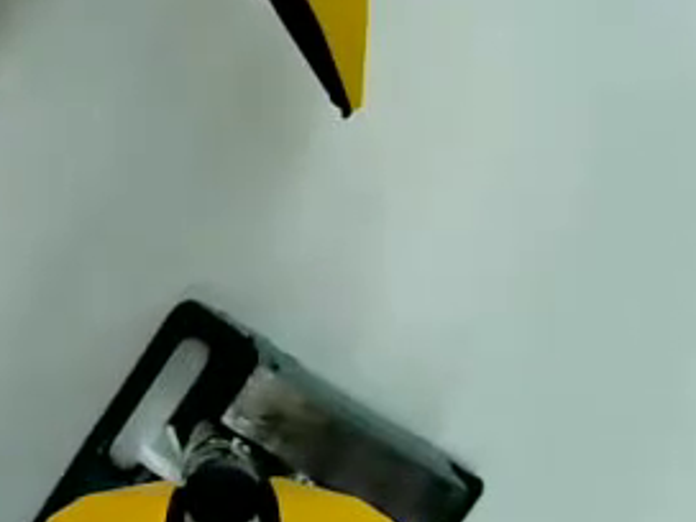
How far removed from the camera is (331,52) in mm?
137

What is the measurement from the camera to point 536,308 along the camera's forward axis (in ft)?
0.691

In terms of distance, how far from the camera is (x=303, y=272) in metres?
0.191

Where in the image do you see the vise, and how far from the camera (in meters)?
(354, 459), 0.149 meters

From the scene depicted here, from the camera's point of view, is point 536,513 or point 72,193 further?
point 536,513

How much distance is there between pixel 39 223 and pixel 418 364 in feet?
0.484

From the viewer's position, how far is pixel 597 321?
217 mm

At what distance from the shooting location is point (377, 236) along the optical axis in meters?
0.197

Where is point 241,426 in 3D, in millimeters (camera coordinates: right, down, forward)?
(-27, 45, 142)

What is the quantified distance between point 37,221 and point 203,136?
0.068 metres

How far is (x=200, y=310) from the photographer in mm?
177

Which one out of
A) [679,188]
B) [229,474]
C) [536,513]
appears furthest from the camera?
[679,188]

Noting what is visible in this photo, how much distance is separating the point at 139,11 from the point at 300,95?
71mm

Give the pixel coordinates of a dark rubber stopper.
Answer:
[218,500]

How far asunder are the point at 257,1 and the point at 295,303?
0.381ft

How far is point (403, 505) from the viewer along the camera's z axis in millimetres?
151

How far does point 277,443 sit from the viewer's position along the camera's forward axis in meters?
0.144

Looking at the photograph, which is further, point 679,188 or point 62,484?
point 679,188

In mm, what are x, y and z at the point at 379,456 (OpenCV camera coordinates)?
(11, 56, 151)
